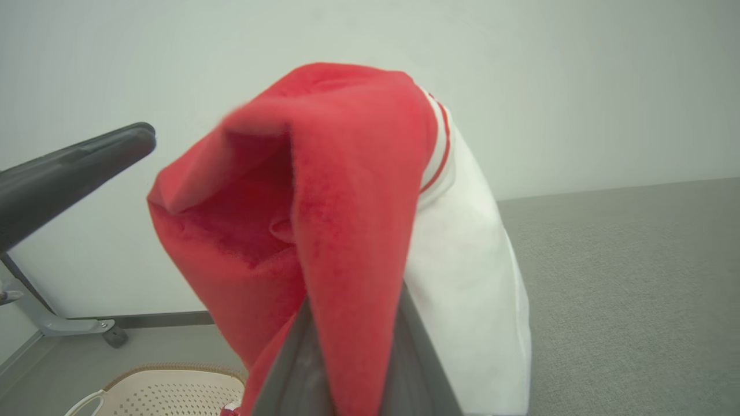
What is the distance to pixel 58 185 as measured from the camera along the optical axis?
0.298ft

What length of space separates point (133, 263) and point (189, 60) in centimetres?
51.6

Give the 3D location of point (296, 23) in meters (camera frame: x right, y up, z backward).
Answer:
(-0.116, 0.326, -0.440)

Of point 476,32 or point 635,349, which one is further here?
point 476,32

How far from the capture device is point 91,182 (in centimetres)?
9.8

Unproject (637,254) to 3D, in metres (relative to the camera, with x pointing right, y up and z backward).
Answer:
(0.311, -0.029, -0.317)

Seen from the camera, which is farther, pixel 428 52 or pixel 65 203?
pixel 428 52

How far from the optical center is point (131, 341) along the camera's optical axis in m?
0.76

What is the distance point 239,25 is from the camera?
0.44 metres

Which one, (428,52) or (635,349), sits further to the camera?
(428,52)

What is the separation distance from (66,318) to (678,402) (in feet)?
4.23

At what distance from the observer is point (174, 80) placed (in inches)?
19.13

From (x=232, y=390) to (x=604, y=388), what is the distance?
1.801 ft

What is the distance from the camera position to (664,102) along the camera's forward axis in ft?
1.54

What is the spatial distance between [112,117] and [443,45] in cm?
61.4

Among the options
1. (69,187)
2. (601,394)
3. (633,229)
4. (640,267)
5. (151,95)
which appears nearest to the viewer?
(69,187)

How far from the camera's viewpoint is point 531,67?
1.496 feet

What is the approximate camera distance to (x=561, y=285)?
12.12 inches

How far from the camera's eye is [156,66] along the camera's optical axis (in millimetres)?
474

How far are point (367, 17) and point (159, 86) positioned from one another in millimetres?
383

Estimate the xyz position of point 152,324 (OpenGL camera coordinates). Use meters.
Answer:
(-0.624, -0.271, -0.794)

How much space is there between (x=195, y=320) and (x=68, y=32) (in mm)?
682

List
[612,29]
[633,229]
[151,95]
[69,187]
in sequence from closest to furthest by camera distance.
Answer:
1. [69,187]
2. [633,229]
3. [612,29]
4. [151,95]
